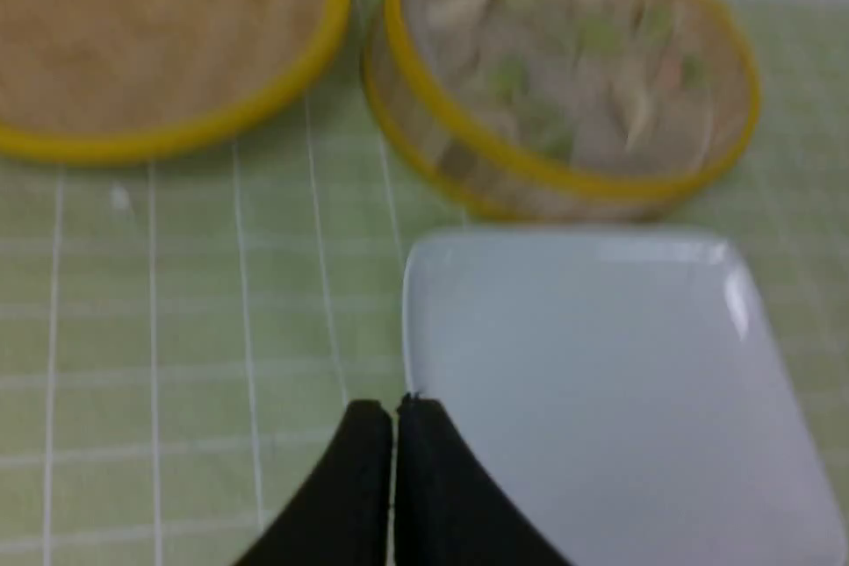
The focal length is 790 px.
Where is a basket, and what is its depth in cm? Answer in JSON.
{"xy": [559, 184], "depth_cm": 45.4}
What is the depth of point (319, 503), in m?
0.085
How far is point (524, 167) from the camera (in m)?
0.449
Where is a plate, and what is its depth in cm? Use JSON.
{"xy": [604, 390], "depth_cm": 45.8}
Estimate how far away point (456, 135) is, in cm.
45.7
